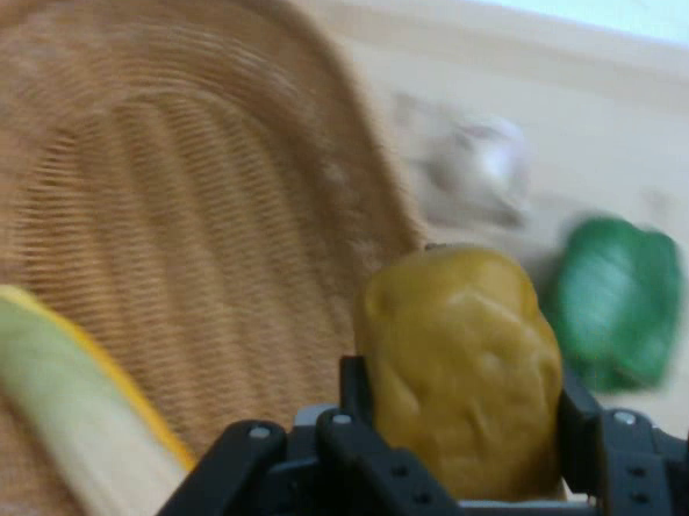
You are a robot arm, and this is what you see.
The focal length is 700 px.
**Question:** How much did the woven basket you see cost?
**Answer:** I can't tell what the basket cost from this view.

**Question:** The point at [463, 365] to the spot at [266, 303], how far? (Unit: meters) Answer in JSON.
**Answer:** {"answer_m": 0.217}

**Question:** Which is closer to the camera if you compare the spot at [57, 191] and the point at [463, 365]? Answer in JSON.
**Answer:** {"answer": "point at [463, 365]"}

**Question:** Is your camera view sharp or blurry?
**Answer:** Blurry, especially the background

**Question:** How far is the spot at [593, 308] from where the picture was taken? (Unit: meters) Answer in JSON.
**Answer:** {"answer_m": 0.323}

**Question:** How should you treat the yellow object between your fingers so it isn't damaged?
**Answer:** Grip it gently, without squeezing hard

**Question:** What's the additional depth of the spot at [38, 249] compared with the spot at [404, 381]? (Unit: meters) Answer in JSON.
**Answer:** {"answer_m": 0.207}

